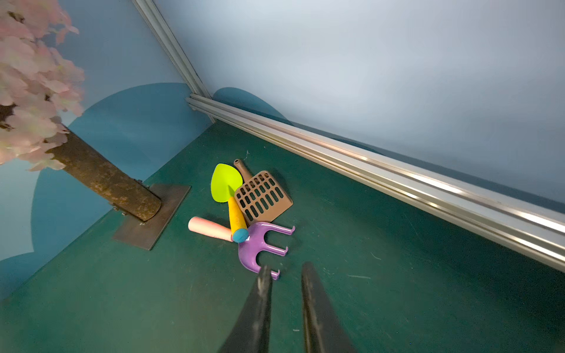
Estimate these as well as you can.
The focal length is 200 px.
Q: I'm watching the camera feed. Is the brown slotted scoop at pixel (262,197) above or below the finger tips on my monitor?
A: above
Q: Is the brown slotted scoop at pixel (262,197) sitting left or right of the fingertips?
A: left
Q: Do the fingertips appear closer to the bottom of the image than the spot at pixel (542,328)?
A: no
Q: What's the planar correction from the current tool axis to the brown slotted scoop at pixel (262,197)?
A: 4.2 centimetres to the left, 12.8 centimetres down
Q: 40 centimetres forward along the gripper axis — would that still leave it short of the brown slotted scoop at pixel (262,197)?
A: no
